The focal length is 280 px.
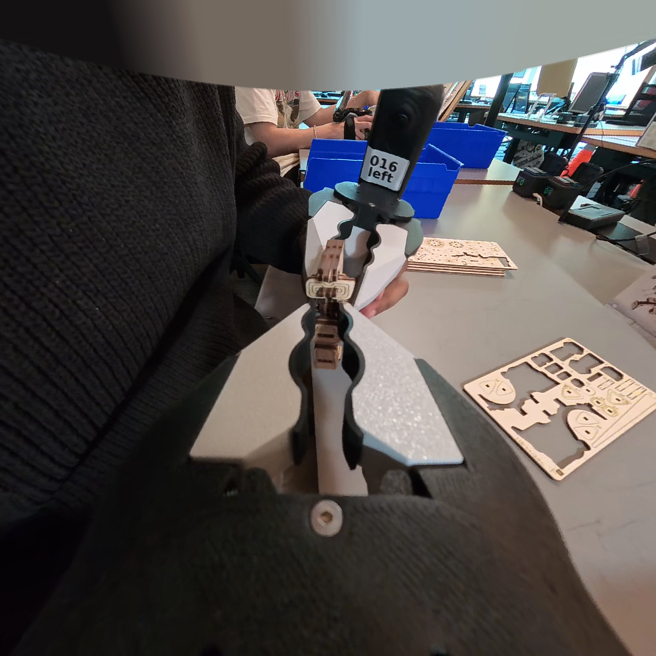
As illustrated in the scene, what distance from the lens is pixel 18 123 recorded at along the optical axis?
0.094m

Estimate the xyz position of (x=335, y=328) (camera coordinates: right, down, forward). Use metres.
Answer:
(0.004, 0.000, 0.144)

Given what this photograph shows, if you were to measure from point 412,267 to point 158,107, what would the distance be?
35.0 centimetres

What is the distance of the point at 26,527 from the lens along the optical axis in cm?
13.6

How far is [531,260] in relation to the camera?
0.458m

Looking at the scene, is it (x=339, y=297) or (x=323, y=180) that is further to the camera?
(x=323, y=180)

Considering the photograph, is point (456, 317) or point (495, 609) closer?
point (495, 609)

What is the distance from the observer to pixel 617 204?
79.50 inches

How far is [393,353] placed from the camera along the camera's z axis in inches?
3.81

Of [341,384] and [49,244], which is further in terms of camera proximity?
[341,384]

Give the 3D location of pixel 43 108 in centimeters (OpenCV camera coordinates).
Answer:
(-10.4, -8.0, 10.0)

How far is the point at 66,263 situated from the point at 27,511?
0.123 meters

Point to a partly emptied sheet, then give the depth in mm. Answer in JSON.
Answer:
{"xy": [568, 401], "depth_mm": 251}

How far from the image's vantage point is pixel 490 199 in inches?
27.35

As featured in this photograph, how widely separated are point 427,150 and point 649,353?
23.05 inches

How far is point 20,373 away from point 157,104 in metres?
0.145

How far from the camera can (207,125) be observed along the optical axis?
187 mm

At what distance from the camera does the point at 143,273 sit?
14.4 cm
